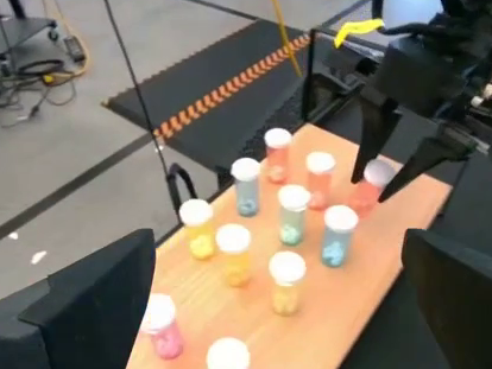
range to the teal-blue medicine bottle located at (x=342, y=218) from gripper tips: 0.228 metres
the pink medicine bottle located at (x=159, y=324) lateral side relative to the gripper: left
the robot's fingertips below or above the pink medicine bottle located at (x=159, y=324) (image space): above
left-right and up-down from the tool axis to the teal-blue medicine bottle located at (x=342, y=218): right by 0.069 metres, down by 0.087 metres
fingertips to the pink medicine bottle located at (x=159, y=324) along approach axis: 0.118 metres
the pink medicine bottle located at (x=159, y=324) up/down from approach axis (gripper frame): down by 0.129 metres
